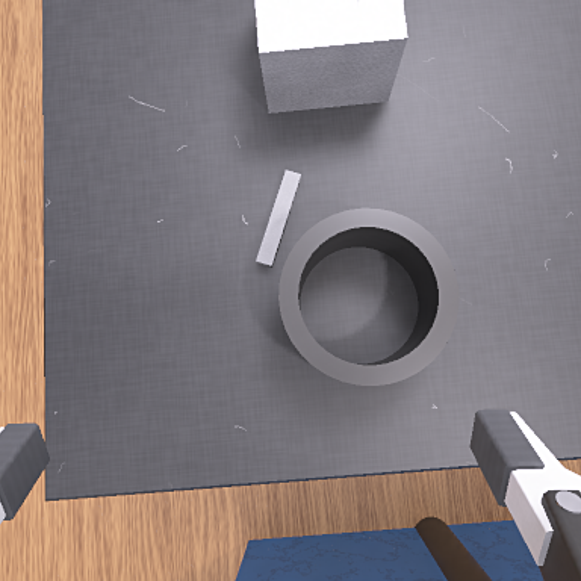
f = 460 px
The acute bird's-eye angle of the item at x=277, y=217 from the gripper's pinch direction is 71°.
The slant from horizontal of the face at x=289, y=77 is 90°.
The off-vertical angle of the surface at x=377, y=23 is 90°.
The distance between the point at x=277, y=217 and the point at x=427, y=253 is 0.10 meters.
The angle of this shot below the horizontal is 81°.
